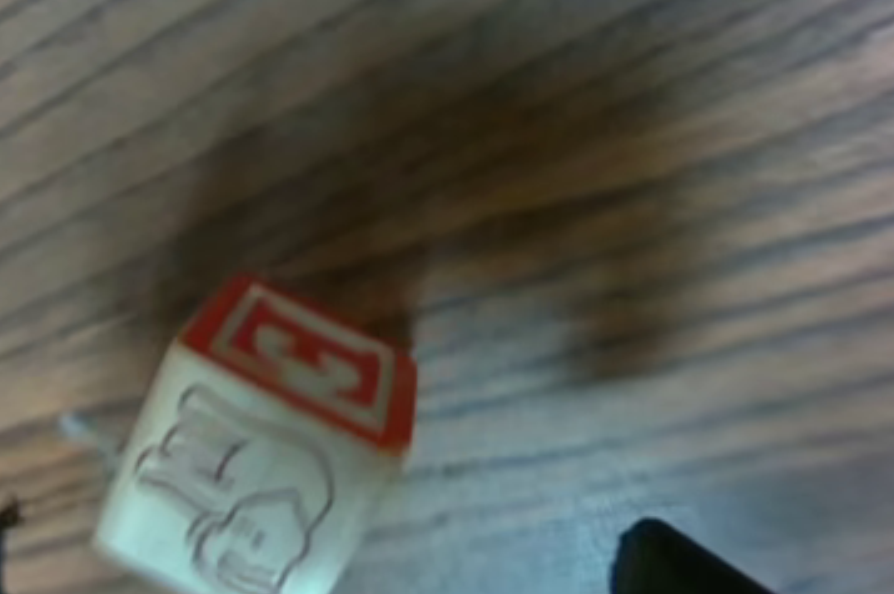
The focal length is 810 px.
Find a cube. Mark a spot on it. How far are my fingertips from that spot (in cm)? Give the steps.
Where the fingertips would meet: at (328, 561), depth ≈ 9.5 cm
Cube: at (263, 462), depth ≈ 9.2 cm
Ahead = object depth - fingertip depth = 9.2 - 9.5 = -0.3 cm
Right of the fingertips ≈ -0.7 cm
Down from the fingertips ≈ -1.2 cm
Total distance = sqrt(ahead^2 + right^2 + down^2) = sqrt((-0.3)^2 + (-0.7)^2 + (-1.2)^2) = 1.4 cm
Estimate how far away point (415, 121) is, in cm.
10.9
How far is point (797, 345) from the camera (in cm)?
11.0
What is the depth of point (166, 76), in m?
0.112
